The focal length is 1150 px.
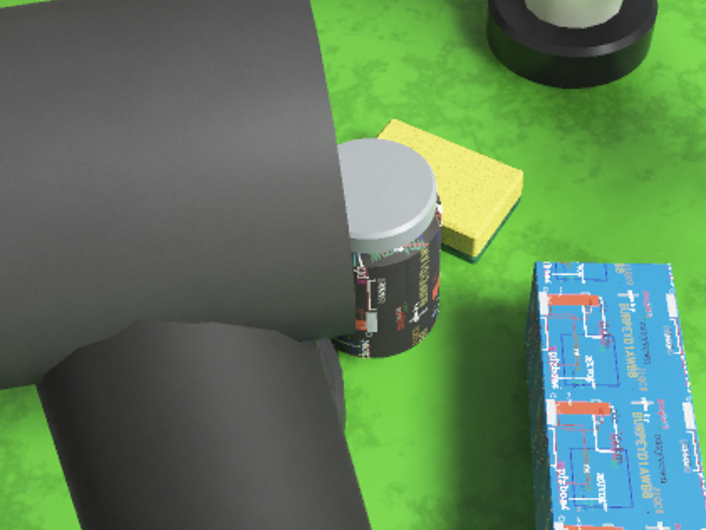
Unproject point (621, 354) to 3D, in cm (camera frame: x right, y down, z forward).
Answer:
(12.6, 4.2, 54.8)

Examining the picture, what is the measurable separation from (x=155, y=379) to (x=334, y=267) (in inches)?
1.89

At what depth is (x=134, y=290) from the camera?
0.252 meters

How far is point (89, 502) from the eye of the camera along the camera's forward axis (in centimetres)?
27.6

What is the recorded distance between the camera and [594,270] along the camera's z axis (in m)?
0.579

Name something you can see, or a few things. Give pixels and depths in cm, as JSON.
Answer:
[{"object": "jar", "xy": [391, 245], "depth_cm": 55.2}]

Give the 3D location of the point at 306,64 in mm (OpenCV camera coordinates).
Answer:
(-10, -43, 248)

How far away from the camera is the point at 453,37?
2.577 feet

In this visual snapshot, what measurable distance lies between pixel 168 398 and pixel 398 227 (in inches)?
11.71

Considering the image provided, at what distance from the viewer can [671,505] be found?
0.501 meters

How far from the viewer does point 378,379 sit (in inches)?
24.43

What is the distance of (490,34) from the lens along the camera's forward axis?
76.3 centimetres

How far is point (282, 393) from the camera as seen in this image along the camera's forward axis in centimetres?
27.3
